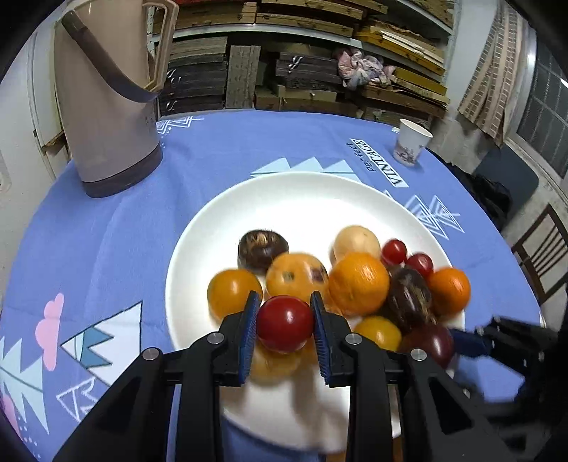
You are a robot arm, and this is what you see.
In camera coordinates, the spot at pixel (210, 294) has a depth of 13.6 centimetres.
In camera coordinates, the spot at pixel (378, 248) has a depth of 18.2 centimetres.
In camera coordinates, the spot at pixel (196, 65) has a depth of 79.9 centimetres.
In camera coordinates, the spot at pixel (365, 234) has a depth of 18.1 centimetres.
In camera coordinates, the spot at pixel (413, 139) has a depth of 33.6 centimetres.
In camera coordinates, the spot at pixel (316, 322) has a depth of 9.7 centimetres.
